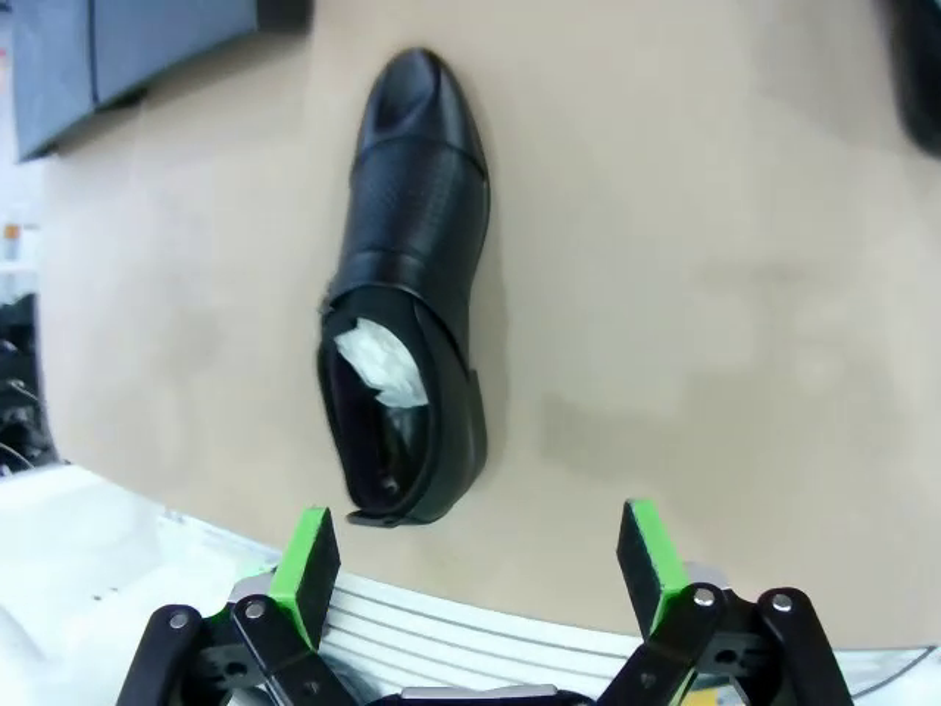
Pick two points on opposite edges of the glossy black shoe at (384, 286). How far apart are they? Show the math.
True size ≈ 7.2 cm
Endpoints: (329, 286), (469, 288)
Apparent size = √((469 − 329)² + (288 − 286)²) = 140 px
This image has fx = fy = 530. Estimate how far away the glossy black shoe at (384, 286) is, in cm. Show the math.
Distance = focal length × true size / apparent size = 530 × 7.2 / 140 = 27.3 cm
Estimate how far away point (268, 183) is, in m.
0.367
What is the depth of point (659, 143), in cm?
26.8
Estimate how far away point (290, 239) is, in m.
0.365
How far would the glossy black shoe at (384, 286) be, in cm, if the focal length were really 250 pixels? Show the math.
Distance = focal length × true size / apparent size = 250 × 7.2 / 140 = 12.9 cm
